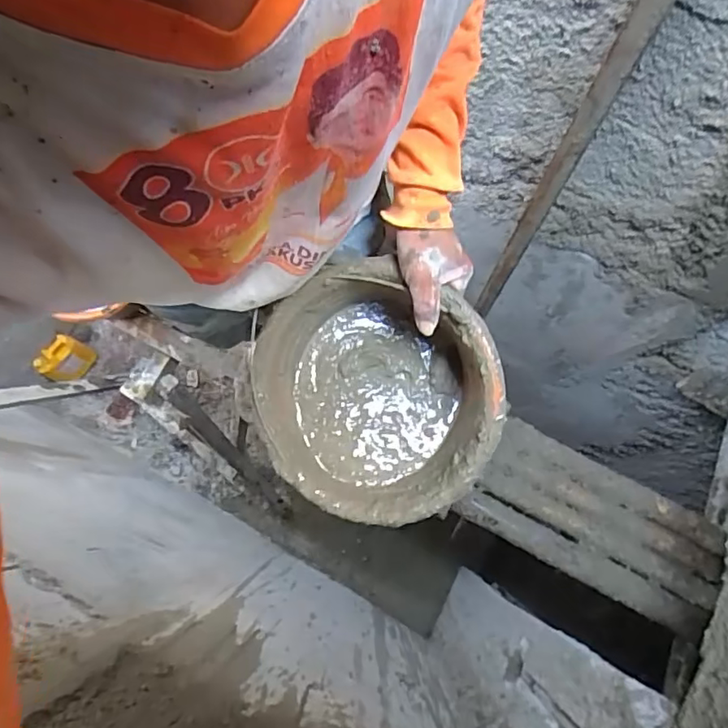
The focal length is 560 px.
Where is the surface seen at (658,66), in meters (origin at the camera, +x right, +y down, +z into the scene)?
(0.419, -0.424, 0.796)

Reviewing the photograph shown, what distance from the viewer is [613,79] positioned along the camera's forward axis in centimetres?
76.7

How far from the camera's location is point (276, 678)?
125.6 cm

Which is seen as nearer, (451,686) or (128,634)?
(128,634)

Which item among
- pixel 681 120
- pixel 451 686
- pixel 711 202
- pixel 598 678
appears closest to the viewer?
pixel 681 120

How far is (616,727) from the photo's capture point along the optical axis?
1.00 meters

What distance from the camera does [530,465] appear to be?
129.7cm

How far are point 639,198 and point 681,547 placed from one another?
0.78 metres

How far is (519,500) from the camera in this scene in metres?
1.28

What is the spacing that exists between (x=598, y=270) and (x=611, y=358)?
1.484 ft

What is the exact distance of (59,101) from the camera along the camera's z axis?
196 mm

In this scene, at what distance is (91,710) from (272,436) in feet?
1.86

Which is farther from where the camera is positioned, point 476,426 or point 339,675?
point 339,675

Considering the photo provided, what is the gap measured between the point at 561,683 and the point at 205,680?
79.1 centimetres

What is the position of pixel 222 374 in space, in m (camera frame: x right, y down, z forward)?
(-0.346, 0.025, 1.365)

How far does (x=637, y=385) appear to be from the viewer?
169.6 cm

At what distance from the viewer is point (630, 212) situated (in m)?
1.08

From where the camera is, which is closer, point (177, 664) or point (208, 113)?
point (208, 113)

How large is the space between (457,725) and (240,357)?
1.33 metres

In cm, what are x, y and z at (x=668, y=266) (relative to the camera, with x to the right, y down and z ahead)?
(62.1, -20.0, 114.0)

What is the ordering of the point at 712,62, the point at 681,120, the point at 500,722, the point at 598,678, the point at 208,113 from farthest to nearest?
the point at 500,722 > the point at 598,678 > the point at 681,120 > the point at 712,62 > the point at 208,113

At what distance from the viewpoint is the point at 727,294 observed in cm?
109.4

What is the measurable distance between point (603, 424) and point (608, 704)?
129.2 centimetres
